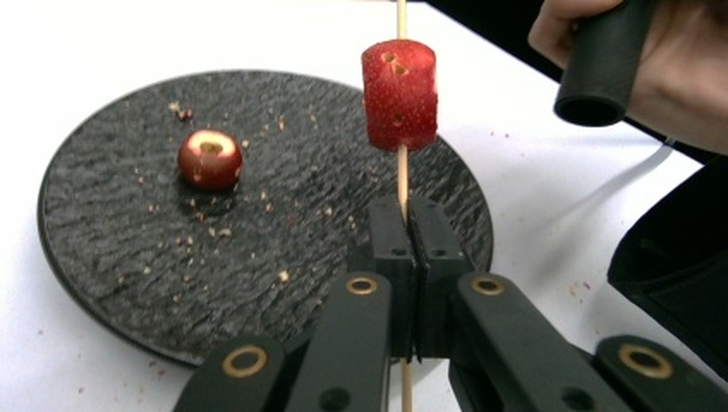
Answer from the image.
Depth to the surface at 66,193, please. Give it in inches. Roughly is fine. 6 inches.
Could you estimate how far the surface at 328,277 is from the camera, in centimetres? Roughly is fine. It's about 16 centimetres away.
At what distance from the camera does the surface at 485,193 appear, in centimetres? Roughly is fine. Maybe 26 centimetres.
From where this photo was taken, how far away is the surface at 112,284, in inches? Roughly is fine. It's roughly 5 inches from the lens.
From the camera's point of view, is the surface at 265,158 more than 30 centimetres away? no
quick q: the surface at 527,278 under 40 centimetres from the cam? yes
